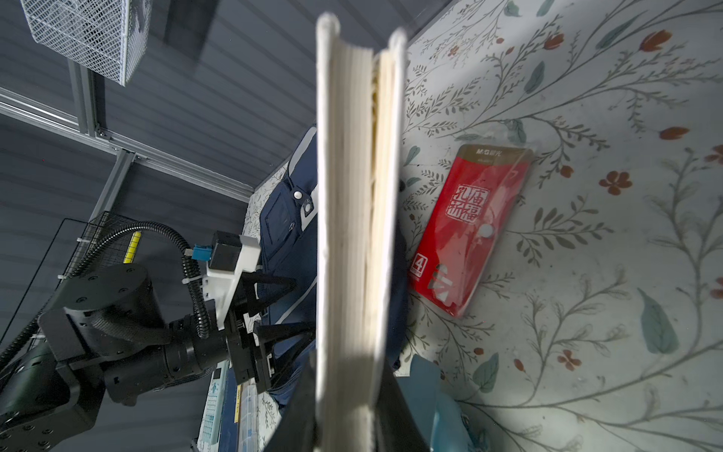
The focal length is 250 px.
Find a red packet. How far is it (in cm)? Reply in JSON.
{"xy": [485, 179], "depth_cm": 25.3}
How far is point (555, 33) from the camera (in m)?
0.248
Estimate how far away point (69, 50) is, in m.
0.383
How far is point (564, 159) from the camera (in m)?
0.214
